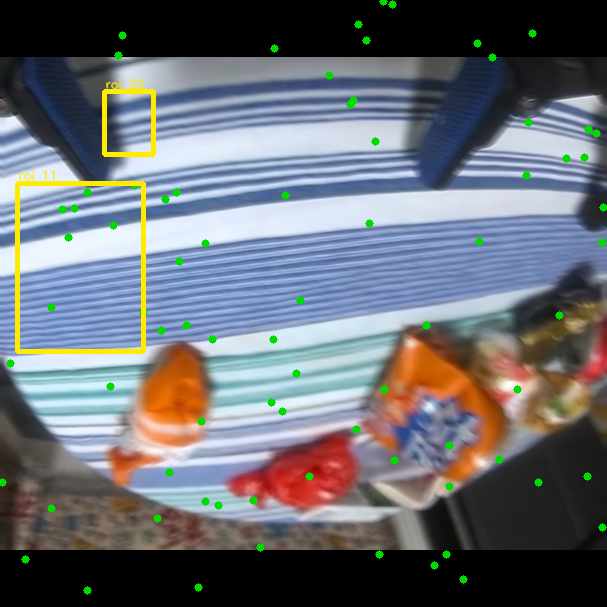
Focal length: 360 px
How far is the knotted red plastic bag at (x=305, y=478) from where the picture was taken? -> 233mm
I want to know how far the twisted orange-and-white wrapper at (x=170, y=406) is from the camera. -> 152mm
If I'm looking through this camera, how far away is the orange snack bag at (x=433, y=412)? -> 167mm
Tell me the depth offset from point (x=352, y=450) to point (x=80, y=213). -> -142mm
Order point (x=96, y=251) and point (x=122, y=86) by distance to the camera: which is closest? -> Point (x=122, y=86)
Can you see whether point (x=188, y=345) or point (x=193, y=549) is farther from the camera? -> Point (x=193, y=549)
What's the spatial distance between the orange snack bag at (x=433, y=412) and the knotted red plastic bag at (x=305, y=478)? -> 114mm
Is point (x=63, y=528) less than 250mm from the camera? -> Nope
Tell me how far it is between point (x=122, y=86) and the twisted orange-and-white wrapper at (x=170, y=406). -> 133mm
